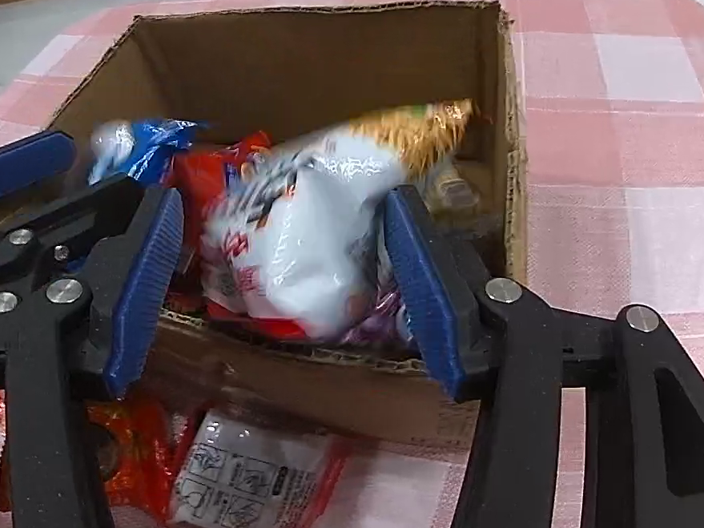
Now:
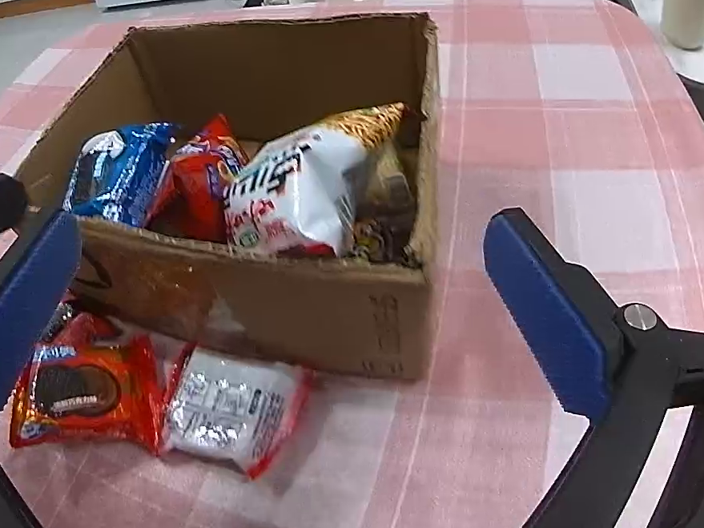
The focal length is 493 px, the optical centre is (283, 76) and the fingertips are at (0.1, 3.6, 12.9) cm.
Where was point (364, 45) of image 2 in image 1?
[418, 37]
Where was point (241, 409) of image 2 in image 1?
[263, 488]
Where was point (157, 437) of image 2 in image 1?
[165, 505]
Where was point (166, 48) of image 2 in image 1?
[177, 39]
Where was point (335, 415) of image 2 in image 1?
[376, 488]
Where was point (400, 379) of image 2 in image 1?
[455, 449]
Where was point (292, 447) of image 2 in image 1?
[323, 524]
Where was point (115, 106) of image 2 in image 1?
[123, 101]
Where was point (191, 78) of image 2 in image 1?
[208, 70]
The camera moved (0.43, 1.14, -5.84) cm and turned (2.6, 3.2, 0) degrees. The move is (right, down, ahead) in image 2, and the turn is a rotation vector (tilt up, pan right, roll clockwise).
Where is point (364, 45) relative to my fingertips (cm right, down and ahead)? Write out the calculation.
Same point in image 1: (418, 37)
Lens distortion: too large to triangulate
Estimated depth ~ 30.2 cm
Right of the camera = (x - centre x) * depth / focal length = (364 - 283) * 30.2 / 493 = 5.0 cm
Down from the camera = (y - centre y) * depth / focal length = (45 - 76) * 30.2 / 493 = -1.9 cm
From the fingertips = (right, down, depth) - fingertips = (5.0, -1.9, 30.2) - (0.1, 3.6, 12.9) = (4.9, -5.5, 17.3) cm
Between the fingers? no
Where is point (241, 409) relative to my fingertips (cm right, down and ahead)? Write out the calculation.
Same point in image 1: (263, 488)
Lens distortion: too large to triangulate
Estimated depth ~ 19.5 cm
Right of the camera ~ -2.0 cm
Down from the camera ~ 15.8 cm
From the fingertips = (right, down, depth) - fingertips = (-2.0, 15.8, 19.5) - (0.1, 3.6, 12.9) = (-2.1, 12.2, 6.6) cm
Between the fingers? no
